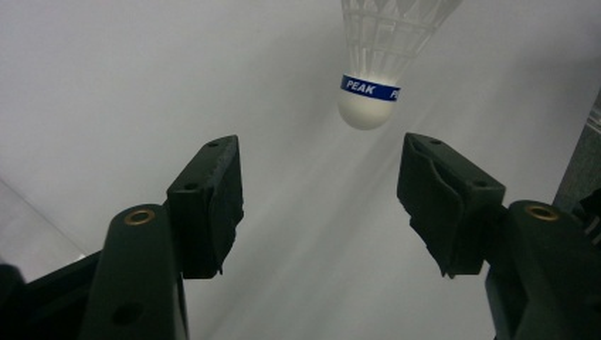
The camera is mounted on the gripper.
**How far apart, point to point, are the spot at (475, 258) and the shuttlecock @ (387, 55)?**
Close to 7.7 cm.

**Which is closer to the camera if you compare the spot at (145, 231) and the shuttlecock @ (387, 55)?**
Going with the spot at (145, 231).

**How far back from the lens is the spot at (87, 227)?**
Somewhere near 16.3 cm.

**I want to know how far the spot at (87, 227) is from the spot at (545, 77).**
33.8 cm or so.

